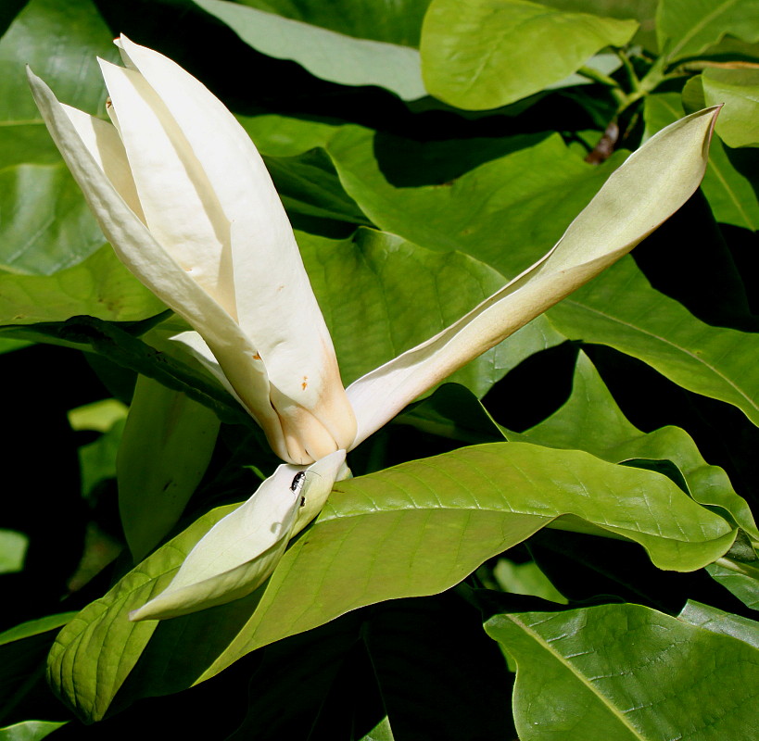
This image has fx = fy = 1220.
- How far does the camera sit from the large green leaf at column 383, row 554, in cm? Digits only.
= 30.8
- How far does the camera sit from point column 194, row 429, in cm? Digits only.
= 37.4
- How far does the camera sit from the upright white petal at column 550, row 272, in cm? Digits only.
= 31.3
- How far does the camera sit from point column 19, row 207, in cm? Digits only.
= 42.9
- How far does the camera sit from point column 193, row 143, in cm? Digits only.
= 28.3
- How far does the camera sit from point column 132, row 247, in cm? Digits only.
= 28.0
